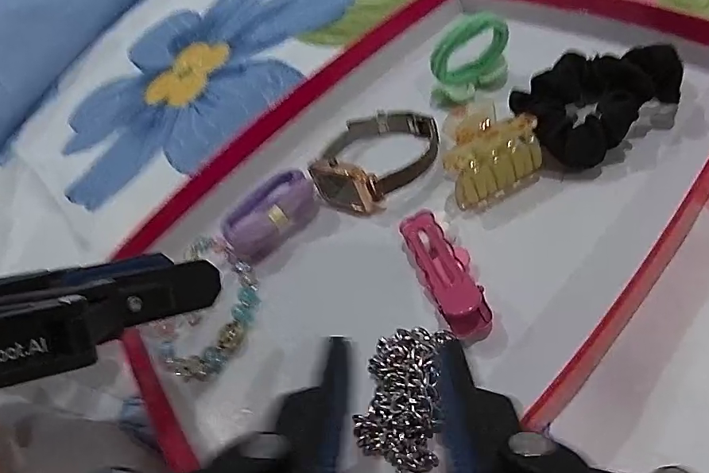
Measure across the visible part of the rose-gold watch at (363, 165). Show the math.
Real size ≈ 6.5 cm
Opposite edges: (322, 198), (427, 115)
Apparent size = √((427 - 322)² + (198 - 115)²) = 134 px
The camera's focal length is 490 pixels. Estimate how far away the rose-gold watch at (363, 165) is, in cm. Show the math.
Depth = focal length · real size / apparent size = 490 · 6.5 / 134 = 23.8 cm
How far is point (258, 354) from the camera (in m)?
0.194
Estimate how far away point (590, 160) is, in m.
0.183
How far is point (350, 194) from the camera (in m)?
0.220
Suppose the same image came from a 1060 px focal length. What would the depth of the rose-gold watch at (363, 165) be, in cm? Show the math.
Depth = focal length · real size / apparent size = 1060 · 6.5 / 134 = 51.4 cm
